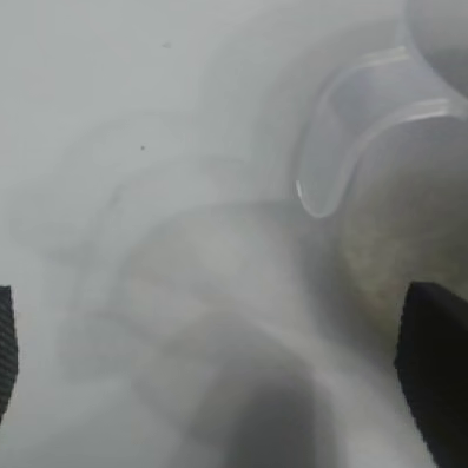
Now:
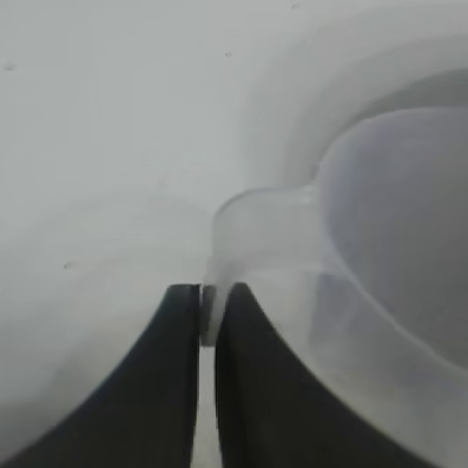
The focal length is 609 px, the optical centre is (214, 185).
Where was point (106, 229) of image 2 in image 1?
[54, 260]
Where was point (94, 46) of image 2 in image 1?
[6, 39]
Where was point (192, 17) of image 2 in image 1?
[120, 3]
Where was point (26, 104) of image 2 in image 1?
out of view
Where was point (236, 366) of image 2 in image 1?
on the gripper
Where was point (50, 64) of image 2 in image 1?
out of view
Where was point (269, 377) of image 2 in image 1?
on the gripper
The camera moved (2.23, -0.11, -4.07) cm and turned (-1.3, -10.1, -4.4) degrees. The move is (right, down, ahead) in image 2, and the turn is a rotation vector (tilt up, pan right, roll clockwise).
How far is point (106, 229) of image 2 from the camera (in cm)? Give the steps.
In image 1: (54, 260)
Lens distortion: small
With the camera's turn undone = (54, 260) rotated by (1.3, 10.1, 4.4) degrees = (160, 236)
Parallax in x = 160 - 106 = 54 px
Pixels from centre = 160 - 214 = -54 px
Depth = (focal length * move right - pixels from centre * move ahead) / parallax = (609 * 2.23 - (-54) * (-4.07)) / 54 = (1358.07 - 219.78) / 54 = 1138.29 / 54 = 21.1 cm
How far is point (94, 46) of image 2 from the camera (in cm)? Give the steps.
In image 1: (6, 39)
Lens distortion: small
With the camera's turn undone = (6, 39) rotated by (1.3, 10.1, 4.4) degrees = (131, 20)
Parallax in x = 131 - 94 = 37 px
Pixels from centre = 131 - 214 = -83 px
Depth = (focal length * move right - pixels from centre * move ahead) / parallax = (609 * 2.23 - (-83) * (-4.07)) / 37 = (1358.07 - 337.81) / 37 = 1020.26 / 37 = 27.6 cm
